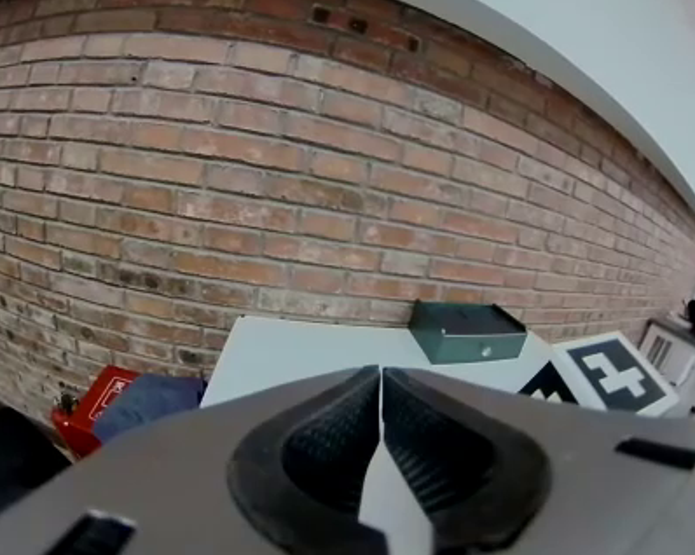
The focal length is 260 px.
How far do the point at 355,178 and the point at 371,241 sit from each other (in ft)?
0.444

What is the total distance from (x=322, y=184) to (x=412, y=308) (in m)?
0.355

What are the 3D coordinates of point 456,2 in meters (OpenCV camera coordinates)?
(0.179, -0.479, 0.287)

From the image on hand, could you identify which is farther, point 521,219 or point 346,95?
point 521,219

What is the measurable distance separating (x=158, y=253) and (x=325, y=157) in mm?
398

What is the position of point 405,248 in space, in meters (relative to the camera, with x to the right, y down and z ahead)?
(0.128, -0.062, 0.565)

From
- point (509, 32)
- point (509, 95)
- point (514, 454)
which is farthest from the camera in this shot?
point (509, 95)

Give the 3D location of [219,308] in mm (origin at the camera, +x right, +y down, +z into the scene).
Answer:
(-277, 70, 557)

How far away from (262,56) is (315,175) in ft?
0.834

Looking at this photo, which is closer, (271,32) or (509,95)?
(271,32)

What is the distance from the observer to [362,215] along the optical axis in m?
0.525

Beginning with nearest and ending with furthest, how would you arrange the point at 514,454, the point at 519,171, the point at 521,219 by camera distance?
1. the point at 514,454
2. the point at 519,171
3. the point at 521,219

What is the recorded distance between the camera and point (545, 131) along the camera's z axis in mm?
503

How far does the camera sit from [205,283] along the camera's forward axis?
1.751ft

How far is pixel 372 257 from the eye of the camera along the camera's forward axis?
0.561 meters

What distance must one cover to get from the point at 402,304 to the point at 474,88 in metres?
0.531

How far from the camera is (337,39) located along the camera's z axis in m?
0.386

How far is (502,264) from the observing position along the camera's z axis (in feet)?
2.048

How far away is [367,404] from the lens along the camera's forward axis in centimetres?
10.3

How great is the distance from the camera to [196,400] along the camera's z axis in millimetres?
555

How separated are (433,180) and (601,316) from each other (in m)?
0.991

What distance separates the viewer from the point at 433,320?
0.531 metres

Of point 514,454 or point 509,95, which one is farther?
point 509,95
